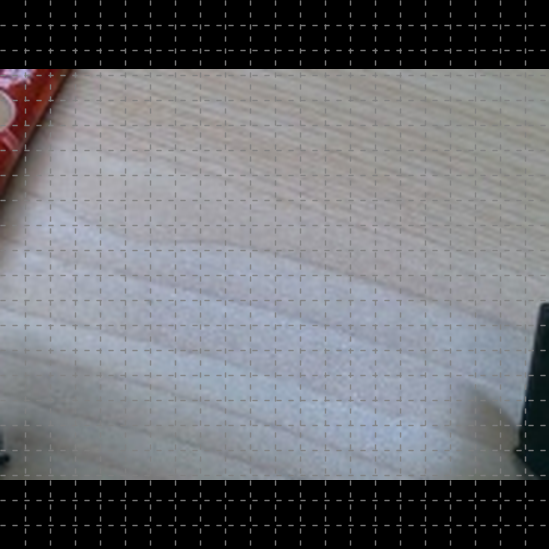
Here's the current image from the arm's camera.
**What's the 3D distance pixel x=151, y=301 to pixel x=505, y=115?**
~8.3 centimetres.

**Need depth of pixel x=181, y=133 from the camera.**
~13.1 centimetres.

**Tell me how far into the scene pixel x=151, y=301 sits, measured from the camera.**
~11.2 centimetres.

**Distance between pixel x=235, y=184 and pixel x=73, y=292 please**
~3.7 centimetres.

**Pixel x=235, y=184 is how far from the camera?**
~12.6 centimetres.

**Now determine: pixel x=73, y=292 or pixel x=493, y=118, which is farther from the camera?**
Pixel x=493, y=118.

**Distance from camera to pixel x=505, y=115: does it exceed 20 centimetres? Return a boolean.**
False

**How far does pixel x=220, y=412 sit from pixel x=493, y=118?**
~8.4 centimetres.

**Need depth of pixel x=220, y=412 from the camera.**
~10.3 centimetres.

